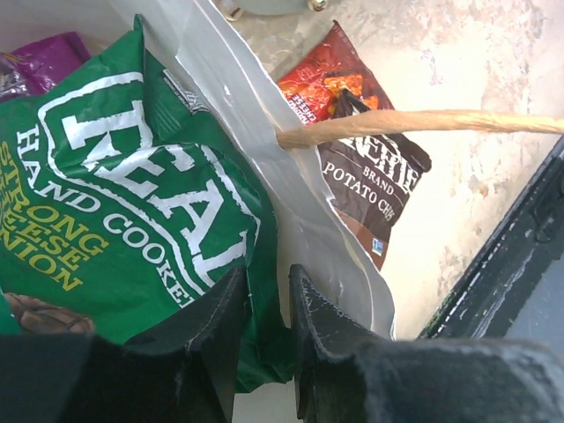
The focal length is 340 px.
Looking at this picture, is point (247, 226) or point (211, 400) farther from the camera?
point (247, 226)

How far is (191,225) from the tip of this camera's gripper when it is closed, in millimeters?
39

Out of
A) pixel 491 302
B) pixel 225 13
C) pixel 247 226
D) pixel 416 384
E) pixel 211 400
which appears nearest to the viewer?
pixel 416 384

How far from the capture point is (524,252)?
0.565 metres

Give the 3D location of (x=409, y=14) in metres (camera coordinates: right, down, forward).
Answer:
(0.175, -0.284, 0.482)

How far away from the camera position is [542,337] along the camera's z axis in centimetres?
57.9

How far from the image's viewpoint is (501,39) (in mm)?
553

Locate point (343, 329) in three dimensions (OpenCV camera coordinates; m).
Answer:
(0.013, 0.027, 0.080)

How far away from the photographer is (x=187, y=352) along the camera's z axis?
0.062m

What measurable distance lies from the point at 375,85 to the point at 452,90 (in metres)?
0.164

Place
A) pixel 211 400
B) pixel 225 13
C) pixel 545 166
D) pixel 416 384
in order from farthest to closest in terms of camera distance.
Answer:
pixel 545 166
pixel 225 13
pixel 211 400
pixel 416 384

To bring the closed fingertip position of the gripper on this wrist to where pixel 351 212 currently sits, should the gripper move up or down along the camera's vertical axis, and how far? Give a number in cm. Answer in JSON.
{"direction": "up", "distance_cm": 2.7}

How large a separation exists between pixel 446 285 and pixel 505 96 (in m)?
0.327

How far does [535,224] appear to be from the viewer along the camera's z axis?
575 millimetres

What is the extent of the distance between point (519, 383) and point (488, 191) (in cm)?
59.6

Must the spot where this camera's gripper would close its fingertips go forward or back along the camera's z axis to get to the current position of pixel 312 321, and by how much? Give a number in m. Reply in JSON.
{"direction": "back", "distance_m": 0.063}

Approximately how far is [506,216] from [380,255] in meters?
0.278

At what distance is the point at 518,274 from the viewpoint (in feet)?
1.829

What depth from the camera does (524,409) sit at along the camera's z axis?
0.029 meters

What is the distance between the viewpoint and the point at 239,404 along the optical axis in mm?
389

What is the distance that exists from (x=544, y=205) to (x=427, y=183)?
25.5 cm

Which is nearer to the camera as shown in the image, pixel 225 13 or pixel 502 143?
pixel 225 13

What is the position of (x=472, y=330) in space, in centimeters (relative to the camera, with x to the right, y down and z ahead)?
(28.6, 17.8, 52.0)

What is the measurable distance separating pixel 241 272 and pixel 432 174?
43.3cm

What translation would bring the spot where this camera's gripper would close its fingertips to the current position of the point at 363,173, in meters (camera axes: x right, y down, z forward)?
(0.095, -0.071, 0.238)

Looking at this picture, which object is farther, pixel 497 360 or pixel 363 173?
pixel 363 173

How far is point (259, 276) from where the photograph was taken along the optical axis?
0.469 feet
